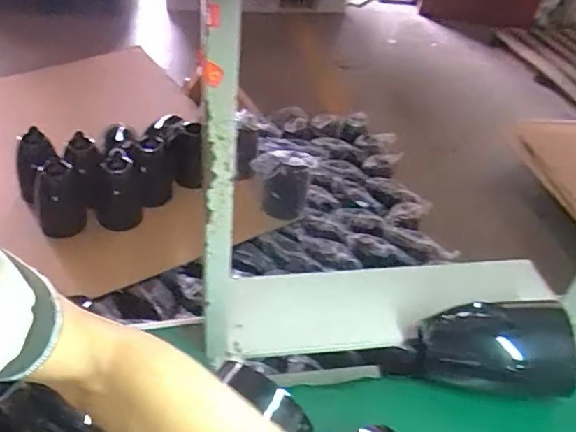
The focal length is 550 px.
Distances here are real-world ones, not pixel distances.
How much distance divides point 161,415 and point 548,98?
2.64 meters

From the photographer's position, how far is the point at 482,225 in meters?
2.19

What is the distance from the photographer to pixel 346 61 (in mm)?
2856

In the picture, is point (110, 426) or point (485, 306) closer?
point (110, 426)

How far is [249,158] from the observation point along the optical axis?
1573 millimetres

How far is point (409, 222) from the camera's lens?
1.67 m

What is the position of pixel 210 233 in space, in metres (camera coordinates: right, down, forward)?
(-0.089, 0.020, 0.628)

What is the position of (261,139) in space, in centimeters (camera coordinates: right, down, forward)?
(-9.6, -27.1, 193.2)

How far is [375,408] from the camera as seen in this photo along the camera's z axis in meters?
0.78

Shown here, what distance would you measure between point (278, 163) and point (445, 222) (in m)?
0.93

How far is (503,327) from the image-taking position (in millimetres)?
731

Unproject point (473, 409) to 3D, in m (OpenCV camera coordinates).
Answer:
(0.248, 0.259, 0.760)

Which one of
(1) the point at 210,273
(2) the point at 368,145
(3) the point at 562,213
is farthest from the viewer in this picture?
(3) the point at 562,213

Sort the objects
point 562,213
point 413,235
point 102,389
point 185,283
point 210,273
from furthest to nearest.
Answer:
point 562,213 > point 413,235 > point 185,283 > point 210,273 > point 102,389

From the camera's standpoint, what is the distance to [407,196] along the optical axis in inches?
67.51

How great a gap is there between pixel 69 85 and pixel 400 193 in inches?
49.67

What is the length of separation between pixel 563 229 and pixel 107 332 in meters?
2.05

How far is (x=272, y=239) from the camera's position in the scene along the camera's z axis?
60.28 inches

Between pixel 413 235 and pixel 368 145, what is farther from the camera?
pixel 368 145

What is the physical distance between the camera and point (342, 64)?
285.6 centimetres

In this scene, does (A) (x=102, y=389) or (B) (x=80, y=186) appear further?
(B) (x=80, y=186)

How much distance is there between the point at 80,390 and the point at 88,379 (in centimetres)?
1.6

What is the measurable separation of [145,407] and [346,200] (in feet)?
4.51
